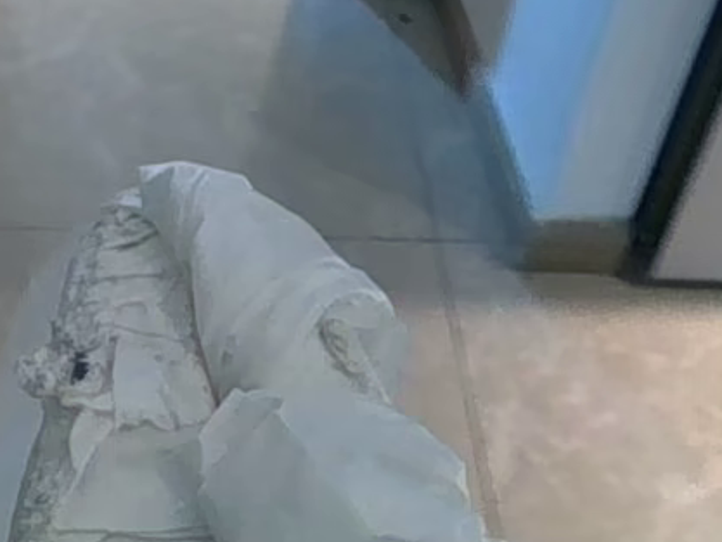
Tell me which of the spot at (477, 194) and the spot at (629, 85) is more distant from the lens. spot at (477, 194)
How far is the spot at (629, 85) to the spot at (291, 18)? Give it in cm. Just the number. 63.4
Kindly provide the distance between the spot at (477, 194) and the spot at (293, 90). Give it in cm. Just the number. 29.7
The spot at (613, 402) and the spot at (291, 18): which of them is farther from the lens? spot at (291, 18)
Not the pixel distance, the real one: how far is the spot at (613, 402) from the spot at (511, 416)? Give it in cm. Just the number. 10.6
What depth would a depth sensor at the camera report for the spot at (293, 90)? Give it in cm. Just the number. 153.4
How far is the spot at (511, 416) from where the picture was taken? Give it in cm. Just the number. 116.5
